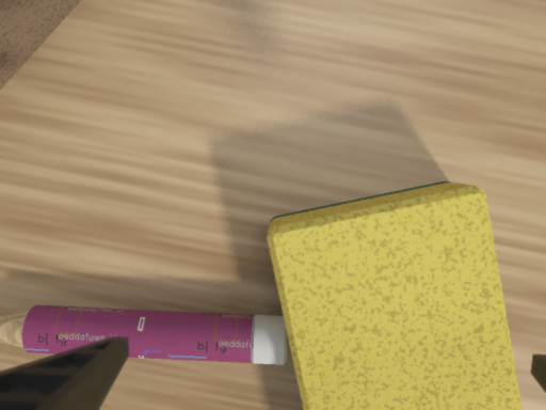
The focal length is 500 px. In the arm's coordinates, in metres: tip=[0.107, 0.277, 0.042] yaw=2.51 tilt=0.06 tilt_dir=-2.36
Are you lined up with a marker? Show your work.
Marker: pixel (150, 333)
Where the gripper would land: (314, 292)
Offset right in the picture: about -0.055 m
Offset up in the picture: about -0.020 m
Picture right, in the arm's axes = (cos(yaw), sin(yaw)) = (cos(2.51), sin(2.51)) = (-0.807, 0.590)
Picture up, in the arm's axes = (-sin(yaw), cos(yaw)) = (-0.590, -0.807)
Move = offset right * picture right + offset up * picture up = -0.055 * (-0.807, 0.590) + (-0.020) * (-0.590, -0.807) = (0.056, -0.016) m
Target = tip + move = (0.107, 0.277) + (0.056, -0.016) = (0.163, 0.261) m
Distance to move = sqrt(0.056^2 + (-0.016)^2) = 0.058 m
Lined up (within 0.02 m)? 0.058 >= 0.02, so no
